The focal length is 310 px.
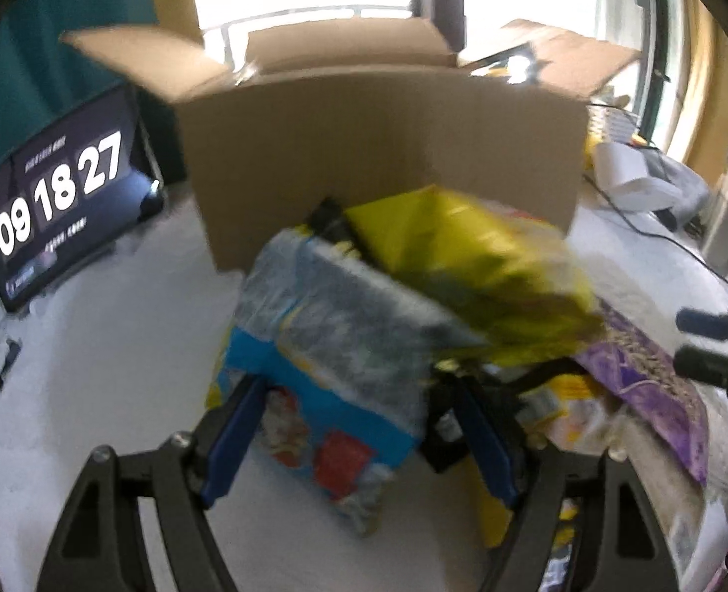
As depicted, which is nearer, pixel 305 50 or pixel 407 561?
pixel 407 561

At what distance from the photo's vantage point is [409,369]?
8.4 centimetres

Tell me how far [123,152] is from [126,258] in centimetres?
11.5

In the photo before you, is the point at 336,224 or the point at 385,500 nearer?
the point at 385,500

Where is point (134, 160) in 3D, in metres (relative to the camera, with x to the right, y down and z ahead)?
(-0.235, -0.142, 0.224)

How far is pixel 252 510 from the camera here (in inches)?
4.15

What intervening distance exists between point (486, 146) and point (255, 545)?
23.3cm

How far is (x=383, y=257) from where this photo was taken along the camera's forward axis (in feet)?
0.41

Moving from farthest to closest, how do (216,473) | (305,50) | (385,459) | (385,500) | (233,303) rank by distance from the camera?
(305,50) → (233,303) → (385,500) → (385,459) → (216,473)

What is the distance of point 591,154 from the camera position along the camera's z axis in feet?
0.85

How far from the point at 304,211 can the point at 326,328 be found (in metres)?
0.09

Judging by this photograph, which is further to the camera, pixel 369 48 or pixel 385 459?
pixel 369 48

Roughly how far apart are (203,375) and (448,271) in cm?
14.3

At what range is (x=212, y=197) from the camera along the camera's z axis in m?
0.14

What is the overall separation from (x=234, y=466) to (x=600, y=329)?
13.1 cm

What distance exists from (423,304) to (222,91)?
13.1 centimetres

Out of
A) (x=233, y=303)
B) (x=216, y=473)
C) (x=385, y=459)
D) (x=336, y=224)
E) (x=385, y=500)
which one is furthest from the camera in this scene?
(x=233, y=303)

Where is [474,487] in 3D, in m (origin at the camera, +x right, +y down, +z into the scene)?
(0.051, 0.087, 0.113)

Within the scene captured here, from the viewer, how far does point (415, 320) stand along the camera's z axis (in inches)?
3.22

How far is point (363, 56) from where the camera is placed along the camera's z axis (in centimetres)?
27.9

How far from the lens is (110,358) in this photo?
15.5cm

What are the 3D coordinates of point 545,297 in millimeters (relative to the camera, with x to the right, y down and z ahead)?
(53, 0, 78)

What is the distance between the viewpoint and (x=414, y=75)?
0.12 m
